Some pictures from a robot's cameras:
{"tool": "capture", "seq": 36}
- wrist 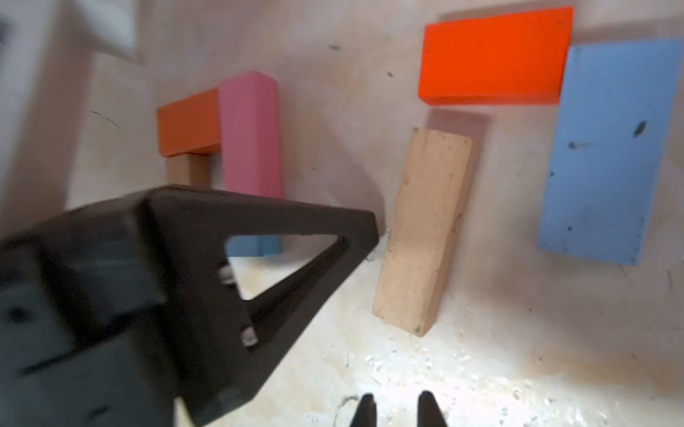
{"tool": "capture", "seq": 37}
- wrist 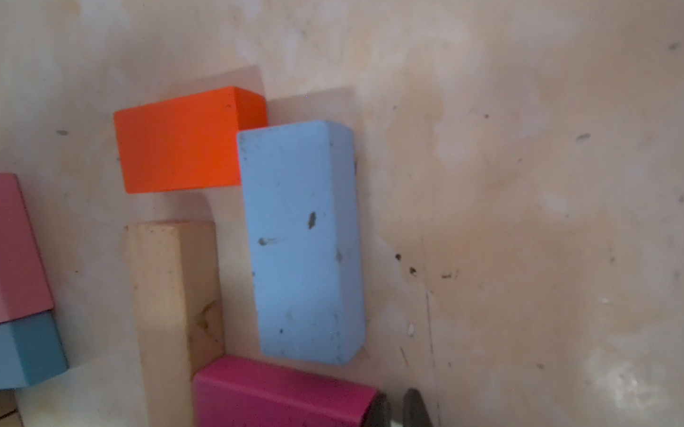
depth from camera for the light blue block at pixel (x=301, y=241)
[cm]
roughly 8.6 centimetres

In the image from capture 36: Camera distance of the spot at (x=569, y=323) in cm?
roughly 10.2 centimetres

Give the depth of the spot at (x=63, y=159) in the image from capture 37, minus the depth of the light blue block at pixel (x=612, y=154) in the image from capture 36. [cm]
6.9 centimetres

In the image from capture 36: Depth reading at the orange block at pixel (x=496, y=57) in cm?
roughly 10.6 centimetres

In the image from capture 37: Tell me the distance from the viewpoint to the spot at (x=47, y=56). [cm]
roughly 15.0 centimetres

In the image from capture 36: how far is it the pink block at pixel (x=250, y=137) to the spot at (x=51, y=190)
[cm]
roughly 9.1 centimetres

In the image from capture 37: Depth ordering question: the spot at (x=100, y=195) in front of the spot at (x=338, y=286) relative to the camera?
no

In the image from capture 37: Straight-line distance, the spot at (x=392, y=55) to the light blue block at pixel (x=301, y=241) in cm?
roughly 5.2 centimetres

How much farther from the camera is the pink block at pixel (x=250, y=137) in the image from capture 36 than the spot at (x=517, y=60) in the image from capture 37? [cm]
10.2 centimetres

